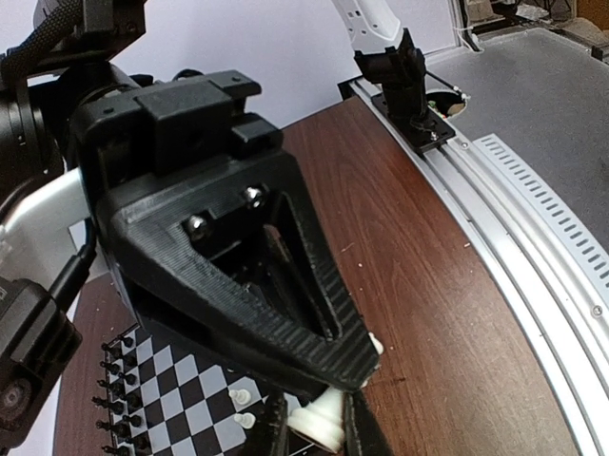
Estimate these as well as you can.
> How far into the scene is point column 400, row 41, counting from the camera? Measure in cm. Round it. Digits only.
35
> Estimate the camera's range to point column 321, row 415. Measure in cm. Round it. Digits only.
8
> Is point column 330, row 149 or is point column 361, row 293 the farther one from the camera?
point column 330, row 149
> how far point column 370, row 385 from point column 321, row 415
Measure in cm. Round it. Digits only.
21
